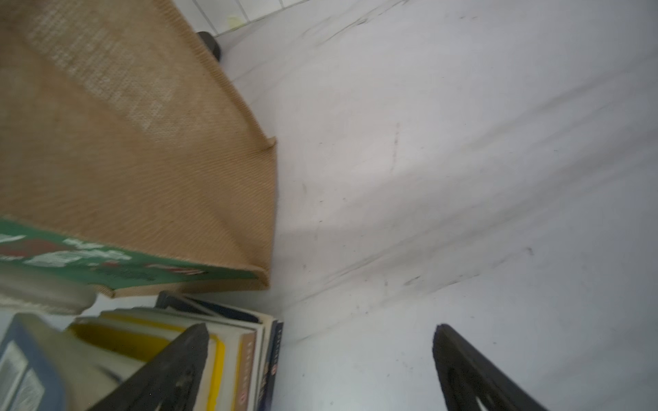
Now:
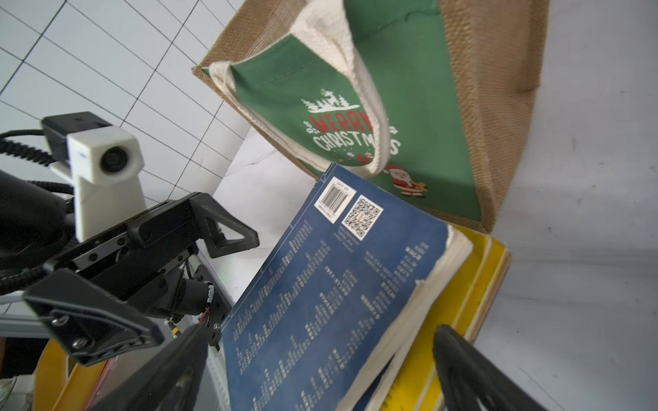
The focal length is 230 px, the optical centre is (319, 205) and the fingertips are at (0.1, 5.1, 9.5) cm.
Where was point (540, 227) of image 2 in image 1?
[299, 267]
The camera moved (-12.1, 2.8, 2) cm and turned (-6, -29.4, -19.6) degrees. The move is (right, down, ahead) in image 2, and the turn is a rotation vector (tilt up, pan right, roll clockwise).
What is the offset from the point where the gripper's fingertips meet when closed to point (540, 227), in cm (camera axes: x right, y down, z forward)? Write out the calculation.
Match in image 1: (299, 267)
Lens distortion: small
With the camera's turn undone = (299, 267) rotated by (6, 29.4, 19.6) degrees = (403, 255)
Disparity in x = 403 - 540 = -137 px
Pixels from centre = 403 - 319 = 84 px
Depth = (focal length · move right - pixels from centre · move ahead) / disparity = (230 · (-12.1) - 84 · 2) / (-137) = (-2783 - 168) / (-137) = -2951 / (-137) = 21.5 cm
Right of the camera ≈ 20.7 cm
Down from the camera ≈ 1.9 cm
From the fingertips = (right, down, depth) - fingertips = (20.7, 1.9, 21.5) - (0.1, 5.1, 9.5) = (20.6, -3.2, 12.0) cm
Between the fingers? no
